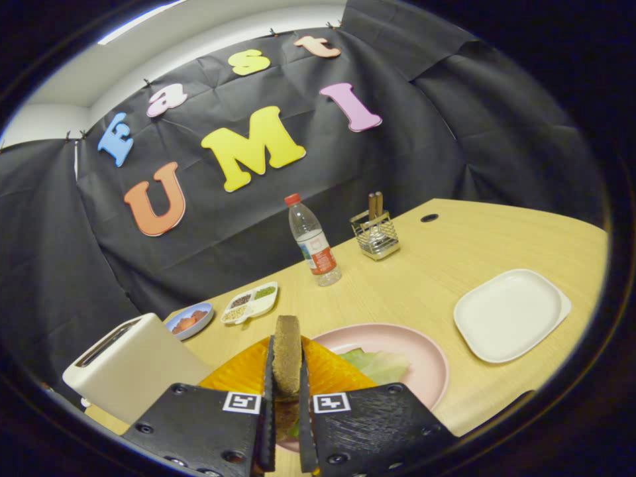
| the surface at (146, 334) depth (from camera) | 17 centimetres. |
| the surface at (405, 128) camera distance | 76 centimetres. |
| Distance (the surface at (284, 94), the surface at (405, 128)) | 55 centimetres. |
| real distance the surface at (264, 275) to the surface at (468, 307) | 74 centimetres. |
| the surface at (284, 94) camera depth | 71 centimetres. |
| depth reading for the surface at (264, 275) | 82 centimetres. |
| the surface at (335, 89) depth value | 71 centimetres. |
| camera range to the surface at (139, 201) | 69 centimetres. |
